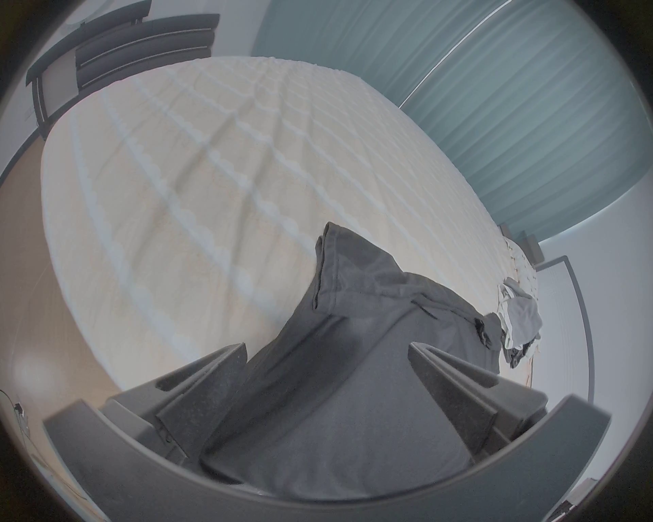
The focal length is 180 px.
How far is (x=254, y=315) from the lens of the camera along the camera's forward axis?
0.143 m

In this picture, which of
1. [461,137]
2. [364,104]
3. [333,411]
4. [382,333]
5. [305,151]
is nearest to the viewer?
[333,411]

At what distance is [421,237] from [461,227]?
0.288m

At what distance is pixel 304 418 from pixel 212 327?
0.362 ft

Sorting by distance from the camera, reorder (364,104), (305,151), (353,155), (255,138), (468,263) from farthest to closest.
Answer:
1. (364,104)
2. (468,263)
3. (353,155)
4. (305,151)
5. (255,138)

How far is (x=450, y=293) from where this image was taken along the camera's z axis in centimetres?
27.6

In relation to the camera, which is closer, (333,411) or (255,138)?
(333,411)

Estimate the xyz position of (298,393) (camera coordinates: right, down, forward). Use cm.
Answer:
(-2.3, 11.2, 12.6)

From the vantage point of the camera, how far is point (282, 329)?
14.9 cm

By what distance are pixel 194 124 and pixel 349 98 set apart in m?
0.543

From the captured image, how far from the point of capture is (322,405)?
0.130 metres

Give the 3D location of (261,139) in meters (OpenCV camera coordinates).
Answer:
(-0.092, -0.175, 0.216)

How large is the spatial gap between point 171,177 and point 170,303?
0.436ft

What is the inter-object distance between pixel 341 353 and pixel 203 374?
0.415 feet

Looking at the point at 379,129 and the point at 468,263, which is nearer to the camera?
the point at 468,263

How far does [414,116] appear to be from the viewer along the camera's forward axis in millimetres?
1025

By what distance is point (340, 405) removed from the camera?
13.6 cm

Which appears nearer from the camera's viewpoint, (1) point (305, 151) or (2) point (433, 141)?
(1) point (305, 151)

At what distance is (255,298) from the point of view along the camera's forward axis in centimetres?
14.8

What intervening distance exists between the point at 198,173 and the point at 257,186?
70 millimetres

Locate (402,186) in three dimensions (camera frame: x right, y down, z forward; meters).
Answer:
(0.169, -0.164, 0.353)

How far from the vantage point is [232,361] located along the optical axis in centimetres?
7.7

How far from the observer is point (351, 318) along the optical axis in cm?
17.5
